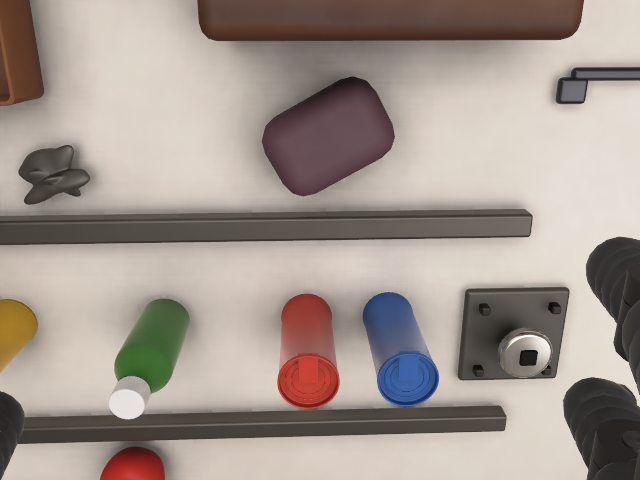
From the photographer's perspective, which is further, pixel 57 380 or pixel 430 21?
pixel 57 380

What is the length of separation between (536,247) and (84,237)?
0.365 meters

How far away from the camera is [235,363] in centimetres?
50.3

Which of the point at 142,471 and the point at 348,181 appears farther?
the point at 142,471

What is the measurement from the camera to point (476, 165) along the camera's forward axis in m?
0.450

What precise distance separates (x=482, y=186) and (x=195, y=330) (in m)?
0.269

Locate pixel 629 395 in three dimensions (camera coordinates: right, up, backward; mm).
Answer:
(74, -37, -135)

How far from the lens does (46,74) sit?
41.5 cm

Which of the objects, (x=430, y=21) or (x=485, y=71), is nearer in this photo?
(x=430, y=21)

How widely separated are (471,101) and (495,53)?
0.038 m

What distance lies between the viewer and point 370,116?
38.7 centimetres

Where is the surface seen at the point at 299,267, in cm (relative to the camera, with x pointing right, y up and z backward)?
(-1.7, -2.3, -47.4)

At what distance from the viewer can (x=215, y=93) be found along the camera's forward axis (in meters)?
0.424

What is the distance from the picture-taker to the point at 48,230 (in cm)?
43.7

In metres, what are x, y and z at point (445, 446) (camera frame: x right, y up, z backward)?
(0.120, -0.197, -0.543)

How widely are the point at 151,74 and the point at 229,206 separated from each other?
0.374 feet

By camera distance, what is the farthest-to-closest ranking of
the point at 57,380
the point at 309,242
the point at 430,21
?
the point at 57,380 → the point at 309,242 → the point at 430,21

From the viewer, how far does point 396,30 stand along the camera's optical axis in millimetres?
320

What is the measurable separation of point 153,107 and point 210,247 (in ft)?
0.387

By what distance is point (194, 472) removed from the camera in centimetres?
54.3

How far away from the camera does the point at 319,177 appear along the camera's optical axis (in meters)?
0.400

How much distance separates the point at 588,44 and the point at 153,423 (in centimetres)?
47.1

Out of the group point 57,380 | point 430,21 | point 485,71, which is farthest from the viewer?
point 57,380
